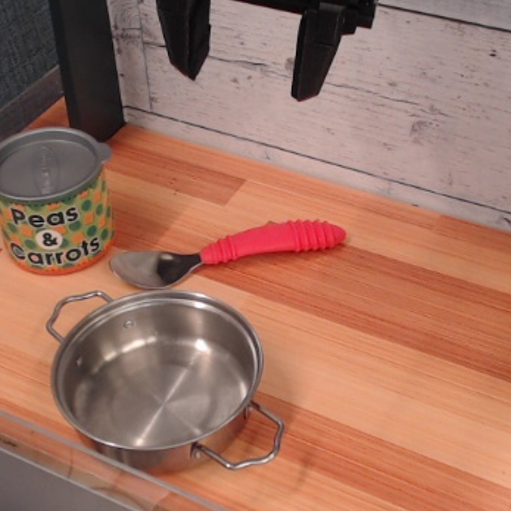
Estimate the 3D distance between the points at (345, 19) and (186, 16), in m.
0.066
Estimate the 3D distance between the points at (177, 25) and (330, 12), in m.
0.067
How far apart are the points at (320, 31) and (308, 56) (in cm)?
1.4
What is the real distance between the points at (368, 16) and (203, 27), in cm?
8.2
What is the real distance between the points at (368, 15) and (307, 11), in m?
0.025
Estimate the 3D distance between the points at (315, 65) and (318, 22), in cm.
2.2
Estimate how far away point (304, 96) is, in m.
0.394
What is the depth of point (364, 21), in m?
0.366
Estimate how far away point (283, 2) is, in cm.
36.8
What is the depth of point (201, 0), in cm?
38.9
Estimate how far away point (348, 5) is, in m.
0.361
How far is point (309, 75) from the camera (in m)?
0.383
